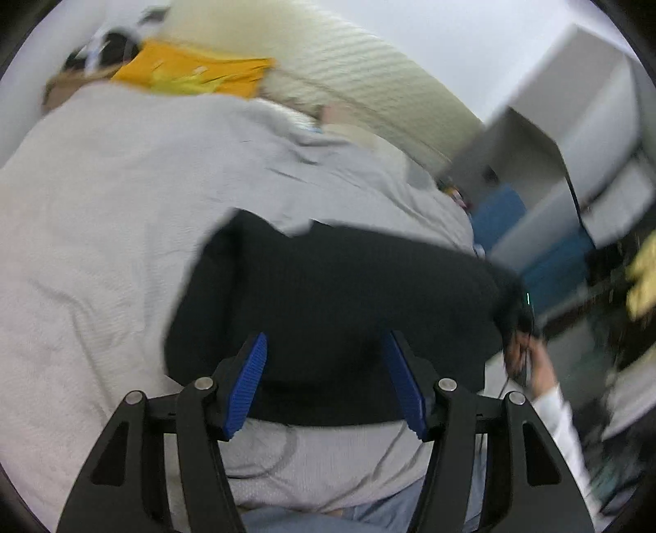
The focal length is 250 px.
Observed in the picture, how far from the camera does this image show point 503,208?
107.4 cm

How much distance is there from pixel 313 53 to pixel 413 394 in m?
1.20

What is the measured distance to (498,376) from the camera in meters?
0.58

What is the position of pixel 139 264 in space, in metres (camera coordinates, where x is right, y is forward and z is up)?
(-0.262, 0.286, 0.008)

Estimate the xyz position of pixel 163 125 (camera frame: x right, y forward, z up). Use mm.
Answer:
(-378, 428, 339)

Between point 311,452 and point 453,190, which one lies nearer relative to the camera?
point 311,452

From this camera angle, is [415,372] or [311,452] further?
[311,452]

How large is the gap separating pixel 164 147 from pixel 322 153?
0.45 meters

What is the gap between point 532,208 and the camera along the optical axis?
1118 millimetres

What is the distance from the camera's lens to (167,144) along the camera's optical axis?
1.345 feet

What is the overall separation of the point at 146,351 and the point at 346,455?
309 mm

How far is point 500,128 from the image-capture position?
3.540ft

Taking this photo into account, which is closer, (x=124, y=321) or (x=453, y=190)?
(x=124, y=321)

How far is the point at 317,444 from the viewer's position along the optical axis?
0.961 ft

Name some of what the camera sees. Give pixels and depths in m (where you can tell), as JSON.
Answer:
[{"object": "yellow cloth", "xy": [193, 74], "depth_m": 0.602}, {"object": "white sleeve", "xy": [550, 394]}, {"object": "big black jacket", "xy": [328, 295]}, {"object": "grey bed cover", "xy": [103, 205]}]

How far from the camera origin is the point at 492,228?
1183mm

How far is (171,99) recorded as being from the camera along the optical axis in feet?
1.59

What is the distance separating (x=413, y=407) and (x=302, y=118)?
3.667ft
